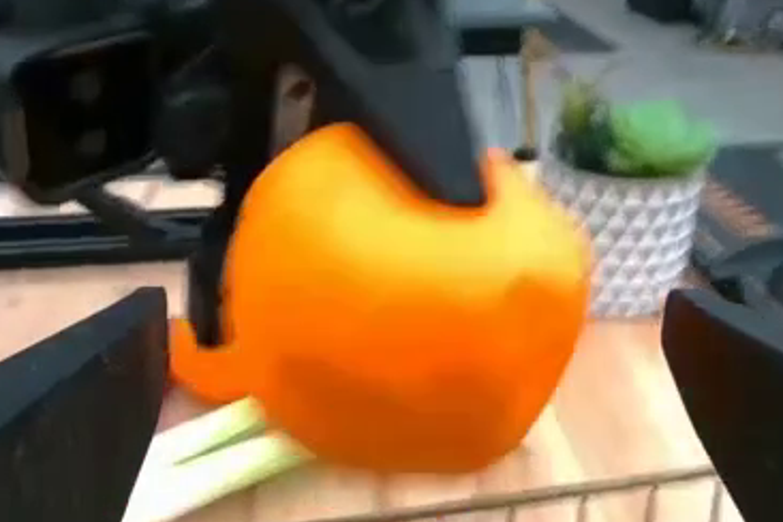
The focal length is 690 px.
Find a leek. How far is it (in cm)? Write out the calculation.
Position in the image: (212, 456)
Opposite edges: (180, 427), (213, 501)
Size in the image = sqrt((213 - 180)**2 + (501 - 427)**2) = 81 px
Physical size ~ 4.7 cm
Distance from the camera = focal length * physical size / size in the image = 690 * 4.7 / 81 = 40.0 cm
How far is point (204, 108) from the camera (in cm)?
19.9
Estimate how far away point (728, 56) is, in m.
3.942
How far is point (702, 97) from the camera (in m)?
3.328
